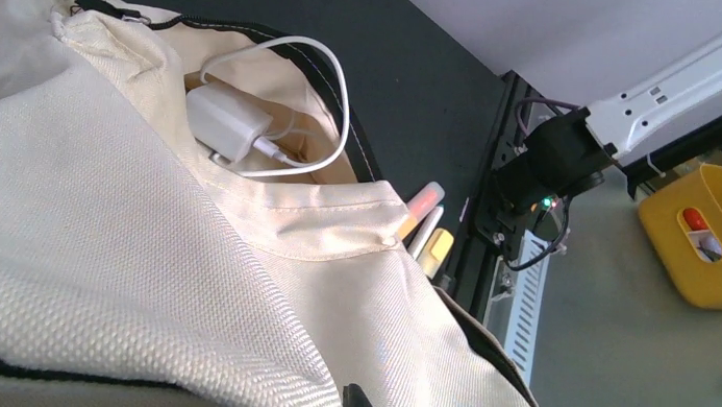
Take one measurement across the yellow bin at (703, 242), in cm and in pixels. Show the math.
Physical size ≈ 20.9 cm
Endpoints: (703, 165), (703, 307)
Size in pixels = 307 − 165 = 142 px
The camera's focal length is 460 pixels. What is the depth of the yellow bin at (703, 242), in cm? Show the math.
Distance = focal length × physical size ÷ size in pixels = 460 × 20.9 ÷ 142 = 67.7 cm
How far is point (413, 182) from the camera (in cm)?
52.8
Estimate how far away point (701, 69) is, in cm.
41.6
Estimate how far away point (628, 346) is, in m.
0.56
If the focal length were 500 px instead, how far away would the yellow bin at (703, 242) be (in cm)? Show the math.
Distance = focal length × physical size ÷ size in pixels = 500 × 20.9 ÷ 142 = 73.6 cm
